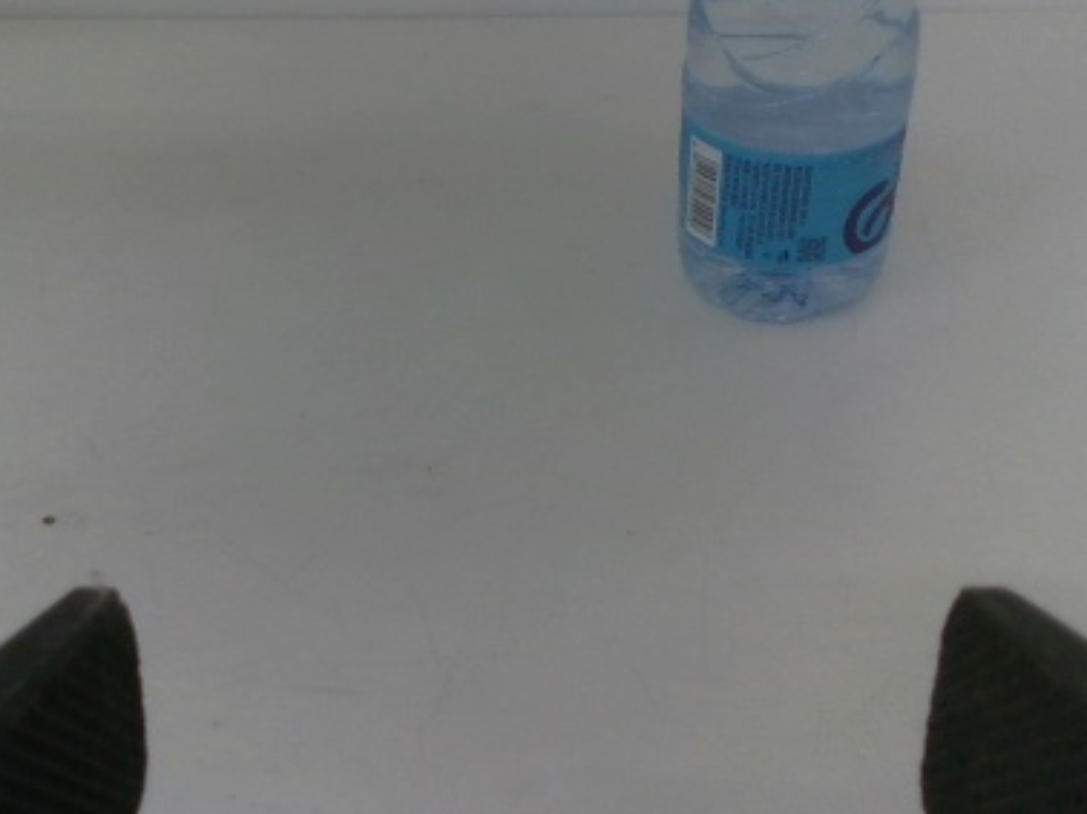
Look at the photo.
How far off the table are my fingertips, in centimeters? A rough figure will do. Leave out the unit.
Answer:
15
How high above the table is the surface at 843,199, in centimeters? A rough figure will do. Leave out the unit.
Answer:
5
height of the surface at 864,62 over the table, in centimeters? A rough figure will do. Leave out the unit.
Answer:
9
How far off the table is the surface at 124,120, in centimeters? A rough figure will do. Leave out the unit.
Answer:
0
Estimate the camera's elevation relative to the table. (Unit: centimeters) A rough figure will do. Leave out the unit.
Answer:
24
